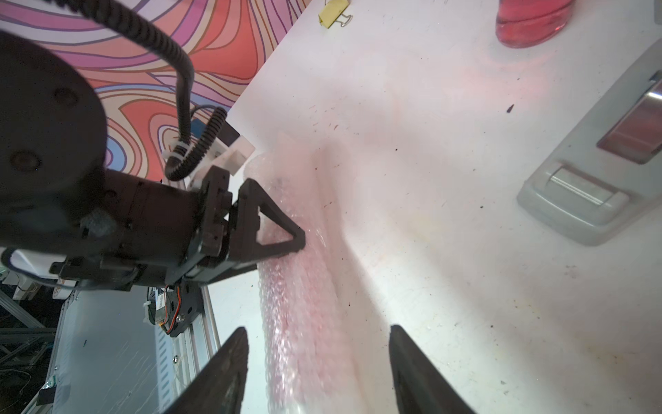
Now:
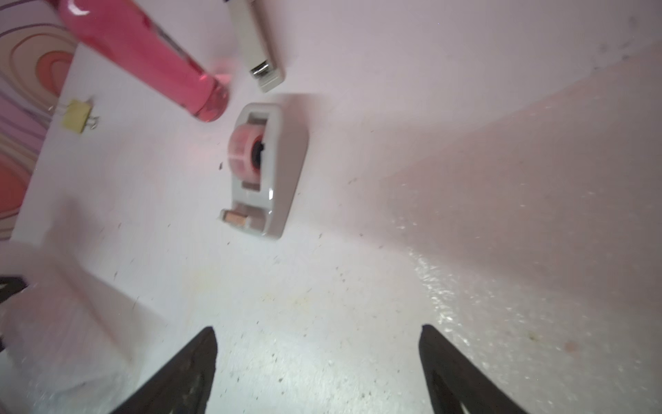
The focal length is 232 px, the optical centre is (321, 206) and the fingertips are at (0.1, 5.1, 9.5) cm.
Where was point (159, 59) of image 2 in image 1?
out of view
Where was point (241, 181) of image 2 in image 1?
[599, 139]
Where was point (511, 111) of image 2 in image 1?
out of view
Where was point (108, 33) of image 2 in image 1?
out of view
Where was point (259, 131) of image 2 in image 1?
out of view
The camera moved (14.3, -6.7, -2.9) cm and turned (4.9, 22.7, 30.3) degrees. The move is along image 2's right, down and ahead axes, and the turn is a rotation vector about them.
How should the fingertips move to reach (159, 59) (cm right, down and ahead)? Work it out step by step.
Same point in image 1: out of view, so can't triangulate
Depth ~ 21.3 cm
Right of the camera ~ -14.8 cm
Down from the camera ~ -12.6 cm
Offset = (right, down, depth) - fingertips = (-14.8, -12.6, 21.3) - (0.1, 5.1, 9.5) = (-14.9, -17.7, 11.8) cm
If I closed now, would that point be between the fingertips? no
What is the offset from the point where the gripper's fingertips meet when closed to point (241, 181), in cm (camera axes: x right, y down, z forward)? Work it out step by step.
Same point in image 1: (599, 139)
Lens distortion: small
With the camera's turn undone = (599, 139) rotated by (-4.9, -22.7, -30.3) degrees = (397, 99)
Disparity in x = 397 - 241 = 156 px
Pixels from centre = 397 - 321 = 76 px
Depth = (focal length * move right - pixels from centre * move ahead) / disparity = (232 * 14.3 - 76 * (-2.9)) / 156 = (3317.6 - (-220.4)) / 156 = 3538 / 156 = 22.7 cm
Right of the camera = (x - centre x) * depth / focal length = (241 - 321) * 22.7 / 232 = -7.8 cm
Down from the camera = (y - centre y) * depth / focal length = (181 - 206) * 22.7 / 232 = -2.4 cm
Offset = (right, down, depth) - fingertips = (-7.8, -2.4, 22.7) - (0.1, 5.1, 9.5) = (-7.9, -7.5, 13.2) cm
If I closed now, would that point be between the fingertips? no
